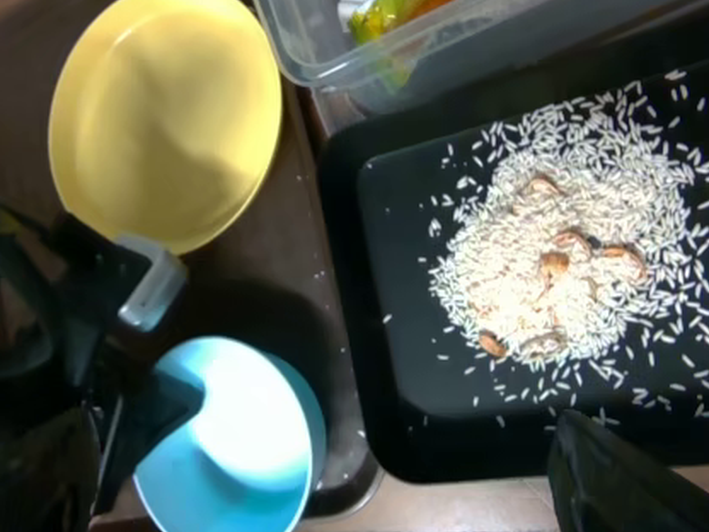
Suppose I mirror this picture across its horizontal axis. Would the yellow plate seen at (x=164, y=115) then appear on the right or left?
left
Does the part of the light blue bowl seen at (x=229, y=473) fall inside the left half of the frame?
yes
